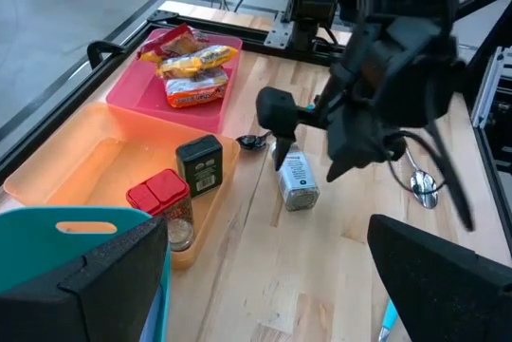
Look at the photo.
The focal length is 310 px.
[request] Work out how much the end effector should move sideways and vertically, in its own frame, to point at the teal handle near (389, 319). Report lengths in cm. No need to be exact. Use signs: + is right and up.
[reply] [+16, -22]
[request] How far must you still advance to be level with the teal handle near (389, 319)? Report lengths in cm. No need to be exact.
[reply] 18
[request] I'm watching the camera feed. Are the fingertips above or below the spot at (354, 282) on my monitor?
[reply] above
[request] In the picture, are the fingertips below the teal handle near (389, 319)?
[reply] no
